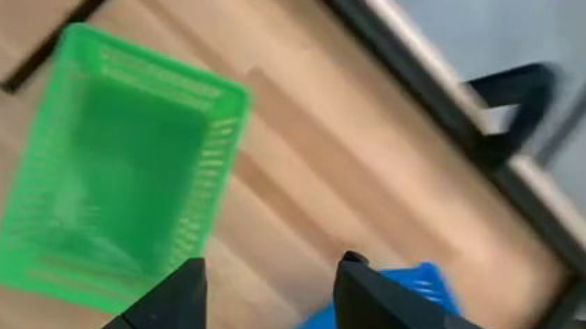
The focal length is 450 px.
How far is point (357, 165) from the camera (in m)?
0.35
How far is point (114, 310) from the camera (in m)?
0.32
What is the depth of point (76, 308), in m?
0.31
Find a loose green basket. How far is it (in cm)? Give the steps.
Pixel: (119, 169)
Endpoints: (80, 303), (163, 54)
Apparent size = sqrt((163 - 80)**2 + (303 - 54)**2) = 262 px
Physical size ~ 17.8 cm
Depth = focal length * physical size / apparent size = 450 * 17.8 / 262 = 30.6 cm
